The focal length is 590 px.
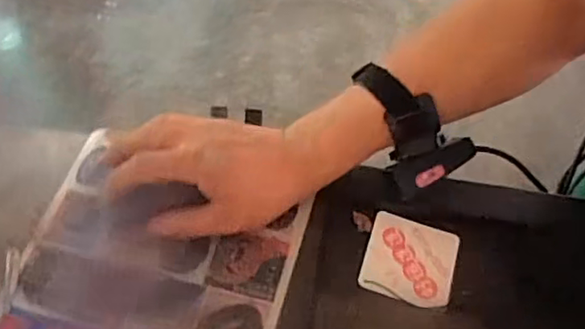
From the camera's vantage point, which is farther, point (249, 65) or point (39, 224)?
point (249, 65)

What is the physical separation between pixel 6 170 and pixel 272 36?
143.8 cm

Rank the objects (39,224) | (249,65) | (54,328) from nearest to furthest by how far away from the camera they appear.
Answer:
1. (54,328)
2. (39,224)
3. (249,65)

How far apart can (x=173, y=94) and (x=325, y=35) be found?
498mm

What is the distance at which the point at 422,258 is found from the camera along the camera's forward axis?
0.473 m

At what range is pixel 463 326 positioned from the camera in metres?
0.425

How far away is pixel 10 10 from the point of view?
208.1cm

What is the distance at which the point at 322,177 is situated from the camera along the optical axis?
1.463 feet

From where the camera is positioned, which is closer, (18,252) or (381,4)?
(18,252)

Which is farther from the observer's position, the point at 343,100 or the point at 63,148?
the point at 63,148

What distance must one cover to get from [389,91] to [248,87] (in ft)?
4.519

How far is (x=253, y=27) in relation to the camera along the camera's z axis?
190.2 cm

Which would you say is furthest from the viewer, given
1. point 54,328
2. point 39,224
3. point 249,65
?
point 249,65

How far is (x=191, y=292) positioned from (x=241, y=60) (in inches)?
56.92

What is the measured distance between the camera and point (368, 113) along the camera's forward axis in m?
0.434

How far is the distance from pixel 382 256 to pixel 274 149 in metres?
0.123

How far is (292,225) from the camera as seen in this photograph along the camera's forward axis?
46.3 cm

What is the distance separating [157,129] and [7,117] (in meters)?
1.692

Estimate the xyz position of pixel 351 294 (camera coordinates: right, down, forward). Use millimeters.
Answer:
(44, 98, 449)

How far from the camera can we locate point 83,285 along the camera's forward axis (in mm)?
446

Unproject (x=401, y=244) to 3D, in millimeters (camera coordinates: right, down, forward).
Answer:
(88, 64, 479)

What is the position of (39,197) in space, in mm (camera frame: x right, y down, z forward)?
(-210, 27, 486)

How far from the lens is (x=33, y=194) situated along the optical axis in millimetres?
488
